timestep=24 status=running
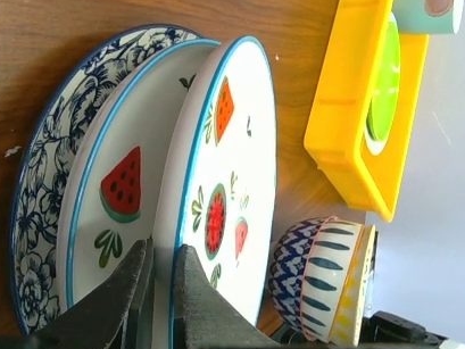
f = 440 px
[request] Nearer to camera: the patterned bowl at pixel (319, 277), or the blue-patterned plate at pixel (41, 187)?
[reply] the blue-patterned plate
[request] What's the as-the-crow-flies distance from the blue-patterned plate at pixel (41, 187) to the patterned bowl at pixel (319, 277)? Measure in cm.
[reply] 26 centimetres
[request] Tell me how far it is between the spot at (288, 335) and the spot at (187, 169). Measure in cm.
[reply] 40 centimetres
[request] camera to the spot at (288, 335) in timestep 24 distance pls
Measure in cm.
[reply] 50 centimetres
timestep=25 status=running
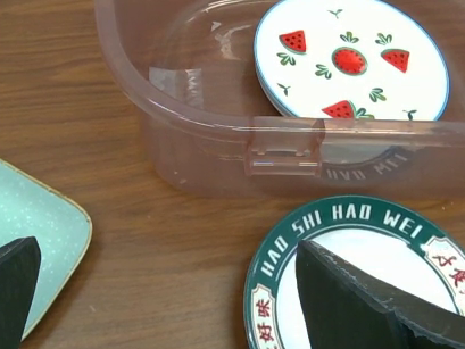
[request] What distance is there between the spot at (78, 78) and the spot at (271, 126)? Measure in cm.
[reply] 27 centimetres
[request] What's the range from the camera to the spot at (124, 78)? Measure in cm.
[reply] 27 centimetres
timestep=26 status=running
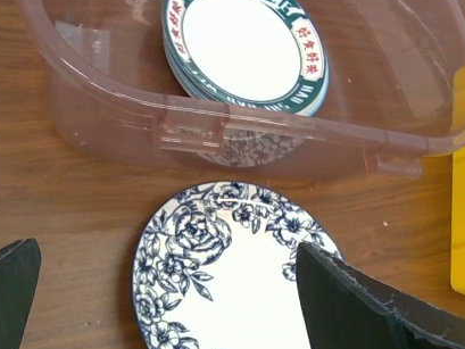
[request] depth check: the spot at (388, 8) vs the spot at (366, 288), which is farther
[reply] the spot at (388, 8)
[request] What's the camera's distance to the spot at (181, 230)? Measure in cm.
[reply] 40 centimetres
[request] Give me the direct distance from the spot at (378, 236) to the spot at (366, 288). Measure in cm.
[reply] 45 centimetres
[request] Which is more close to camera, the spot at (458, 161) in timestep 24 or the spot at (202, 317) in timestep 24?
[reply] the spot at (202, 317) in timestep 24
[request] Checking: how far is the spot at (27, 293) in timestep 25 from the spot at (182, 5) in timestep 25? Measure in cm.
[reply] 43 centimetres
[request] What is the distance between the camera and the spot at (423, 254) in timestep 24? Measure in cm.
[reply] 79 centimetres
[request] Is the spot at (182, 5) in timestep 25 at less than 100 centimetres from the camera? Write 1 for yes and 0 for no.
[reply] 1
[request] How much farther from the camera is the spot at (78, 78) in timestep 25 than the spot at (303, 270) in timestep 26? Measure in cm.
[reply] 31 centimetres
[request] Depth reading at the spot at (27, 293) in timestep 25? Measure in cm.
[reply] 13 centimetres
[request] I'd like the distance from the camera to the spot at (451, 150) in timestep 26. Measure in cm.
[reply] 38 centimetres
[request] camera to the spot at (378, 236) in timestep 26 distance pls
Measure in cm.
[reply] 53 centimetres
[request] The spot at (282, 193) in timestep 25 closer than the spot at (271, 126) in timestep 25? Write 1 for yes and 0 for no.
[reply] 0
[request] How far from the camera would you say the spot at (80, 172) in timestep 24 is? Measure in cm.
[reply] 17 centimetres
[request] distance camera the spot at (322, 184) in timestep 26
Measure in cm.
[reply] 52 centimetres
